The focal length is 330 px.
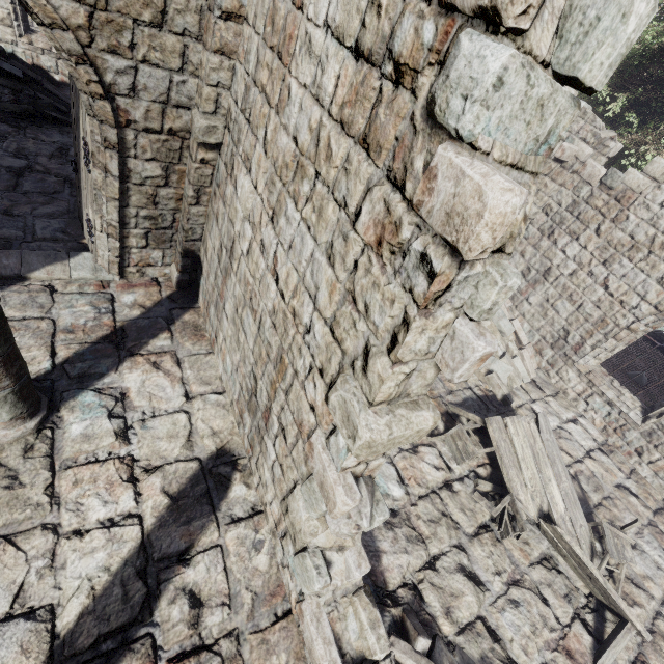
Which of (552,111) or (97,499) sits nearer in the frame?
(552,111)

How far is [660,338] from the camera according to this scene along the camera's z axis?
1927 centimetres

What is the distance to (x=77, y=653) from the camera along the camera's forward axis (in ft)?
10.5

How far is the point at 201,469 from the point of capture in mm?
4734

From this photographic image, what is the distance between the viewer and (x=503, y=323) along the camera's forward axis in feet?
31.7

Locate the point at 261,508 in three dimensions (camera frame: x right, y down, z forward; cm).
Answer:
(-99, 250, 469)

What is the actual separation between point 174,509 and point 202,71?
5847 mm

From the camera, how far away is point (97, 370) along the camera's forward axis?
5098 mm

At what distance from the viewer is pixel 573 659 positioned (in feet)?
16.1

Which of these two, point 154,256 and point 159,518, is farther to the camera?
point 154,256

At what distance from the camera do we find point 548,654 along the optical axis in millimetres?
4816

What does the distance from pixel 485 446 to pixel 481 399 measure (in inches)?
55.4

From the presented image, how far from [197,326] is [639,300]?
34.8ft

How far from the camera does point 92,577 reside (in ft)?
11.8

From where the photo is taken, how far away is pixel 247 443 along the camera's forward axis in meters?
4.98

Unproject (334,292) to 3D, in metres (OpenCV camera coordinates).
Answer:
(0.02, -0.33, 2.74)

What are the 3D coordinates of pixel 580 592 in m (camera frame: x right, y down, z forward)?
(4.25, 4.46, 5.68)

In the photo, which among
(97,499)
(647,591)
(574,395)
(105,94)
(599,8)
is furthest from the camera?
(574,395)

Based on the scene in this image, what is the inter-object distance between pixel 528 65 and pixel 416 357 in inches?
64.8

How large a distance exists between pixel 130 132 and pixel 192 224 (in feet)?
5.04

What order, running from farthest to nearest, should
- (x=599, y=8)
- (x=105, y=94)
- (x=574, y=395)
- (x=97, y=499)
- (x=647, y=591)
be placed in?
(x=574, y=395) → (x=647, y=591) → (x=105, y=94) → (x=97, y=499) → (x=599, y=8)

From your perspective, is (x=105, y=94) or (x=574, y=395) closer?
(x=105, y=94)

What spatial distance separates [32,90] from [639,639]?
18.5m
